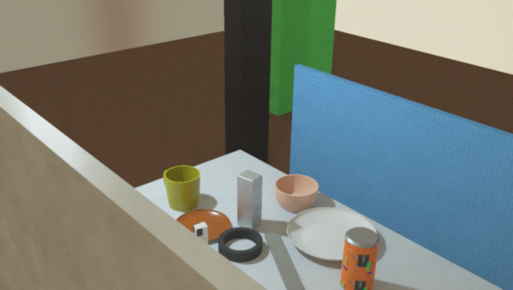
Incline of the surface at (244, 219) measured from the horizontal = 90°
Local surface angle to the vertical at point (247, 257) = 0°
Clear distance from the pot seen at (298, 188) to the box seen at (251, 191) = 7.6 centimetres
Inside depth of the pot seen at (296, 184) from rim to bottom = 4.7 centimetres
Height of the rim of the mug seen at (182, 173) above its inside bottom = 8.2 centimetres
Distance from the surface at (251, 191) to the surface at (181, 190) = 19.0 centimetres
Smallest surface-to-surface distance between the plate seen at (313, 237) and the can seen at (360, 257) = 2.5 centimetres
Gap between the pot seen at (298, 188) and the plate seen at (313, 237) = 1.5 centimetres
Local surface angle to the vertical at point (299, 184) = 11°
